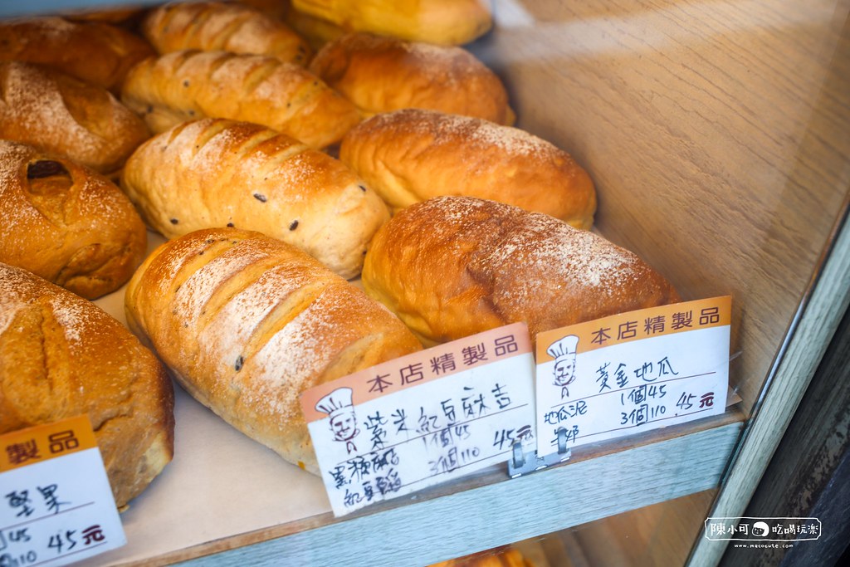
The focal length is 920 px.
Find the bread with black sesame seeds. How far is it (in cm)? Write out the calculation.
Location: (257, 329)
Edges: (133, 279), (416, 350)
Span in pixels = sqrt((416 - 133)**2 + (350 - 279)**2) = 292 px
True span ~ 12.8 cm
Distance = focal length * true span / span in pixels = 920 * 12.8 / 292 = 40.3 cm
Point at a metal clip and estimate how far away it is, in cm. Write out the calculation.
Location: (534, 461)
Edges: (507, 468), (566, 447)
Span in pixels = sqrt((566 - 507)**2 + (468 - 447)**2) = 63 px
True span ~ 2.5 cm
Distance = focal length * true span / span in pixels = 920 * 2.5 / 63 = 36.5 cm
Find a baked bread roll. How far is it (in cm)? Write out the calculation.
Location: (500, 271)
Edges: (367, 260), (671, 285)
Span in pixels = sqrt((671 - 367)**2 + (285 - 260)**2) = 305 px
True span ~ 14.0 cm
Distance = focal length * true span / span in pixels = 920 * 14.0 / 305 = 42.2 cm
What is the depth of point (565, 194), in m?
0.503
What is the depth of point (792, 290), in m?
0.361
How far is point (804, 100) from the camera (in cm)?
34.4
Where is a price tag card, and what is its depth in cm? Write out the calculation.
Location: (423, 417)
Edges: (318, 461), (532, 370)
Span in pixels = sqrt((532 - 318)**2 + (461 - 370)**2) = 233 px
True span ~ 8.8 cm
Distance = focal length * true span / span in pixels = 920 * 8.8 / 233 = 34.7 cm
